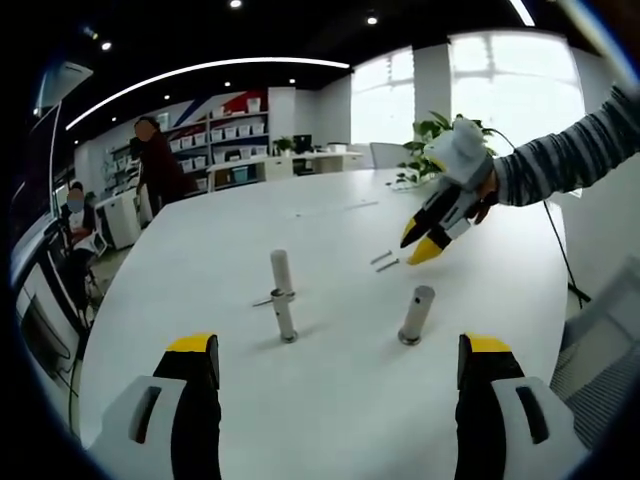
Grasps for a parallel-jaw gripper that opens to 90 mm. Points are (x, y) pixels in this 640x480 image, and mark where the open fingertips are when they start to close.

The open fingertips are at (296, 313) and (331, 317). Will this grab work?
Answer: No

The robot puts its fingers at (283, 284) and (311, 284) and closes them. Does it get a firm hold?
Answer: No

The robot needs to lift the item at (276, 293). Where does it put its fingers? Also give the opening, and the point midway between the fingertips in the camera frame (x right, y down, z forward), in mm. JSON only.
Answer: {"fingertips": [[267, 314], [300, 318]], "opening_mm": 34, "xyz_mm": [-48, 68, 191]}

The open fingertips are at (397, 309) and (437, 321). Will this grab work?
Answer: Yes

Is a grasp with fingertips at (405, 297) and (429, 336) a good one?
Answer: Yes

